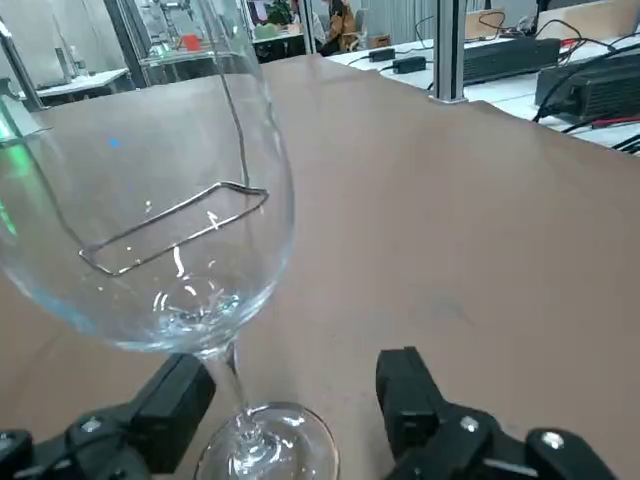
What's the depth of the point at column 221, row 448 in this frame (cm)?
About 18.1 centimeters.
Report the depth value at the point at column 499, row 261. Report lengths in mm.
About 294 millimeters.
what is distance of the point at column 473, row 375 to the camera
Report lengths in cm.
About 21.3 centimeters.
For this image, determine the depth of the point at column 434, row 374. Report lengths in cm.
About 21.7 centimeters.
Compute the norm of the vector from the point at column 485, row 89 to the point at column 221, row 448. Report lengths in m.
About 0.817 meters.
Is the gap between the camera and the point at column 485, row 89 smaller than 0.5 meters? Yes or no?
No.
